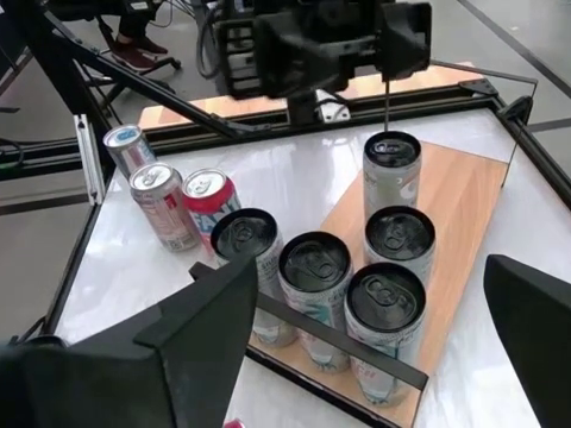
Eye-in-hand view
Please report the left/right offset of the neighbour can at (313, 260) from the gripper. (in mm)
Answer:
left: 29
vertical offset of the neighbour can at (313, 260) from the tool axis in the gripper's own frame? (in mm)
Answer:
down: 80
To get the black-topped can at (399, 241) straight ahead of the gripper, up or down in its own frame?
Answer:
down
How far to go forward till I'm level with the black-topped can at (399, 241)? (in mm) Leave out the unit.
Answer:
174
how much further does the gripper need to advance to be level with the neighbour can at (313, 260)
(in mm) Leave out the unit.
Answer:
162
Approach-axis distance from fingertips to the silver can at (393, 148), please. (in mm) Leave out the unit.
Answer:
271
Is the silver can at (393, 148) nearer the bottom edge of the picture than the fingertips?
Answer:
no
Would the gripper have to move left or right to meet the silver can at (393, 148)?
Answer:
right
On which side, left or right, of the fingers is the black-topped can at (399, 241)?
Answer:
right
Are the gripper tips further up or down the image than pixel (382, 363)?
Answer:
up
